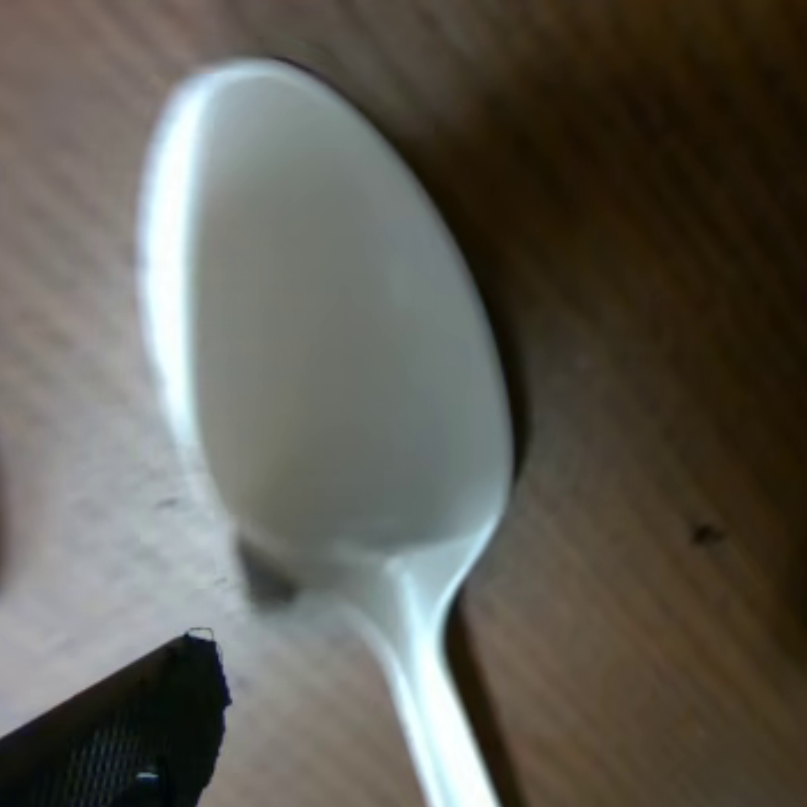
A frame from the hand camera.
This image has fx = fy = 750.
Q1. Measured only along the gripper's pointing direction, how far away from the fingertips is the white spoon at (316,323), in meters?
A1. 0.006 meters

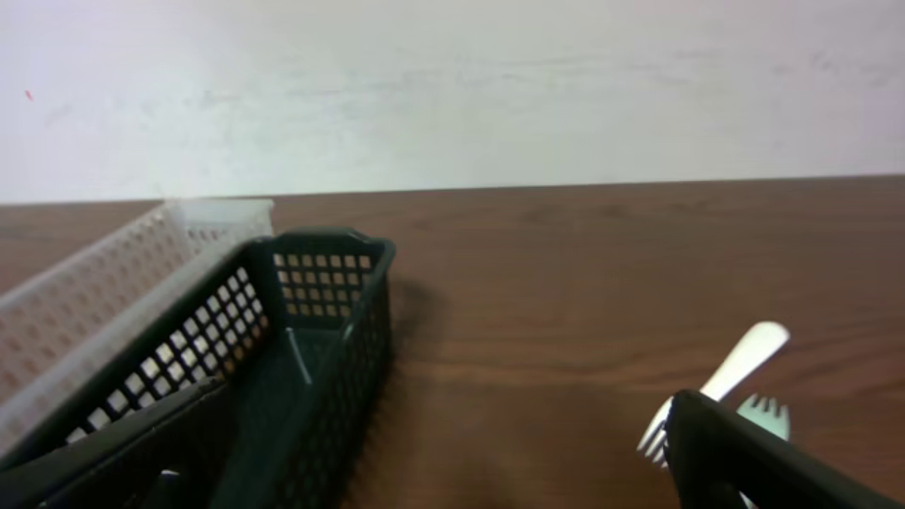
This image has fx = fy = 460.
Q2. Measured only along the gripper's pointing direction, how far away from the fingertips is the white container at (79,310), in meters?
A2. 0.238 meters

